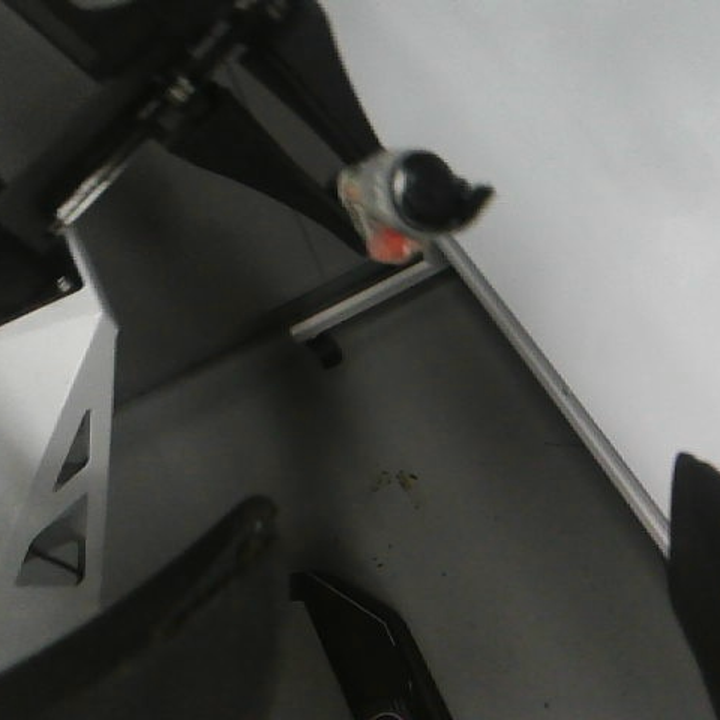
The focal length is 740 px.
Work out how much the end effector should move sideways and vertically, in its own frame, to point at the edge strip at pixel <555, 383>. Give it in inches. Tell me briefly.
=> It's 2.2 inches right and 5.5 inches down.
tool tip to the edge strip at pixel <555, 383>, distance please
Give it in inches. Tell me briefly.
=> 16.1 inches away.
